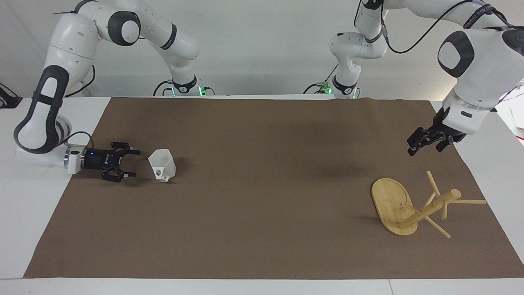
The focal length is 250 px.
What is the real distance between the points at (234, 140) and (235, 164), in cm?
12.5
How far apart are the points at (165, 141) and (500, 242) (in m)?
1.299
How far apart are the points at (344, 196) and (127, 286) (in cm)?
77.7
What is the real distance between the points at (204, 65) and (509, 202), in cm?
178.8
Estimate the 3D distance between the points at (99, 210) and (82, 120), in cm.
48.2
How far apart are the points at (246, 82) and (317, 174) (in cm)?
117.2
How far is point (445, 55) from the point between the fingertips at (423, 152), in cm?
27.5
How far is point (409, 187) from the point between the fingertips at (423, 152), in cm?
29.9
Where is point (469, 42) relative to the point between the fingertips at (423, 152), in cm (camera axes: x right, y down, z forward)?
-3.3, -23.4, -20.1
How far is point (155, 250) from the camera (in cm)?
82.3
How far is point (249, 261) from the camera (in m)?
0.809
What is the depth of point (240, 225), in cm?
88.0
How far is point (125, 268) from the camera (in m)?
0.790
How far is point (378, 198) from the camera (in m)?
0.929
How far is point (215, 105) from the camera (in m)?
1.211
